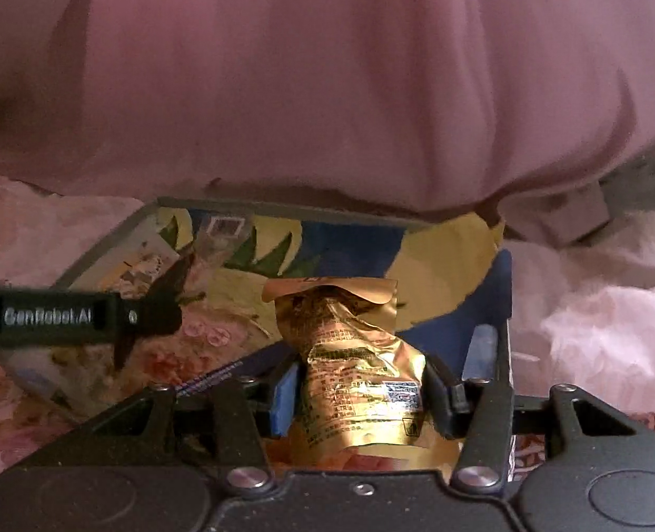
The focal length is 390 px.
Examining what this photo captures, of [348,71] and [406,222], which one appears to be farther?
[348,71]

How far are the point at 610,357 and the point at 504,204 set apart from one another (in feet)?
0.894

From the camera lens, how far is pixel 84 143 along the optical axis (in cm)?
60.3

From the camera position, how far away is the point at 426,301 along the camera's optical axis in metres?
0.297

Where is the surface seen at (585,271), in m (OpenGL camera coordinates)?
(0.266, -0.005, -0.344)

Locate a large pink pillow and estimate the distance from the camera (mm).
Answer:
(359, 63), 438 mm

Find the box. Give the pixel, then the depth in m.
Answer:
(95, 253), 0.332 m

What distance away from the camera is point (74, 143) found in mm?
614

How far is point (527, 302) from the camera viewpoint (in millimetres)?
315

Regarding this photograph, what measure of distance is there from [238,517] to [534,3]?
1.479 ft

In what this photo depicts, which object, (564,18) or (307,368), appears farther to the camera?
(564,18)

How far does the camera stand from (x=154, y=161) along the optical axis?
0.564 meters

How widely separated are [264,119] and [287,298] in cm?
42.6

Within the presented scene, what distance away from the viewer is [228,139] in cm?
53.8

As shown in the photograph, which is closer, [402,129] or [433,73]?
[433,73]

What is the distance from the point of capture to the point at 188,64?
19.91 inches

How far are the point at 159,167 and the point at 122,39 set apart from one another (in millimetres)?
228

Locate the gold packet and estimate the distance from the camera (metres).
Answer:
(353, 370), 0.119 metres

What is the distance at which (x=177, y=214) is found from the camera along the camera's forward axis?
1.331 feet

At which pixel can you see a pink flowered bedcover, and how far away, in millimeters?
[648,317], 187 millimeters

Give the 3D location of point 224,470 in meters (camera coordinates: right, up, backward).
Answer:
(-0.018, -0.034, -0.059)
